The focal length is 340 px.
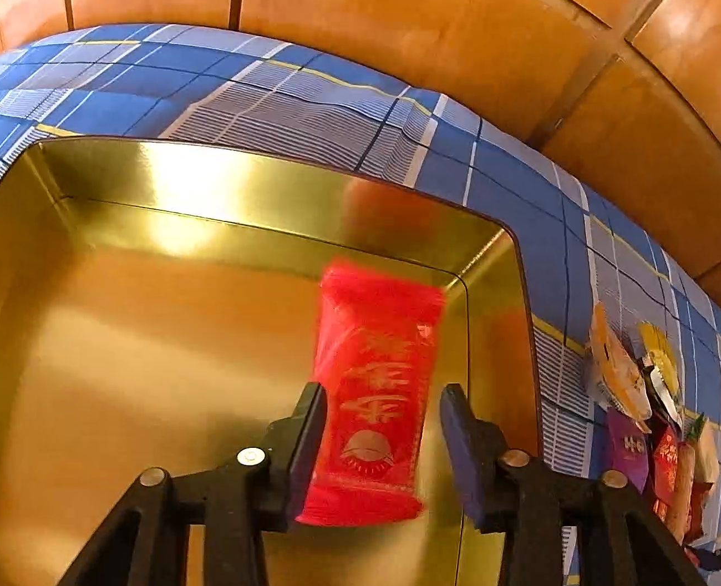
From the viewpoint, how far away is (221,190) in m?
0.14

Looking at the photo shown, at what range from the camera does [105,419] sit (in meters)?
0.11

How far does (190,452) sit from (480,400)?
134mm

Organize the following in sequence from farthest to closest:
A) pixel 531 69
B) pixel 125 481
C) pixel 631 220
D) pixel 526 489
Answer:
pixel 631 220 > pixel 531 69 > pixel 125 481 > pixel 526 489

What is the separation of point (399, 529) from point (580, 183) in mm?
346

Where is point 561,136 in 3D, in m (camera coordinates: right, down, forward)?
(0.211, -0.170, 0.288)

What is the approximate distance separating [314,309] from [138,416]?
0.10 metres

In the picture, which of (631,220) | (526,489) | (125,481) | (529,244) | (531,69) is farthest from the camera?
(631,220)

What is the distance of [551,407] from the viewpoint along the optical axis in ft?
0.53

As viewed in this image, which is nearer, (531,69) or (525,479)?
(525,479)

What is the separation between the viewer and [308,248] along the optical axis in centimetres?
16.9

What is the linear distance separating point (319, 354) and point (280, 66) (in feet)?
0.88

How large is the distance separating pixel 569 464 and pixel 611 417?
5.2 cm

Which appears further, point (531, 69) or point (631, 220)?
point (631, 220)

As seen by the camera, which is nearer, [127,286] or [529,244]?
[127,286]

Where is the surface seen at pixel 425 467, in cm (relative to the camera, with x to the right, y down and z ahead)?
(2.8, 7.8, 13.6)

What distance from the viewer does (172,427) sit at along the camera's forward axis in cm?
12.0

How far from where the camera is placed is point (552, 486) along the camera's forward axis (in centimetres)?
6.0

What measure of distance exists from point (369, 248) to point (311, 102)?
15.1 centimetres

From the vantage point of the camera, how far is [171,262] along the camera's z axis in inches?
6.03

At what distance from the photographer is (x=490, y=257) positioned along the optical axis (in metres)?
0.15

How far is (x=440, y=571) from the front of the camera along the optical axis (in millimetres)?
111

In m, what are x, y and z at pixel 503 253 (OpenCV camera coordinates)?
(0.065, -0.018, 0.145)
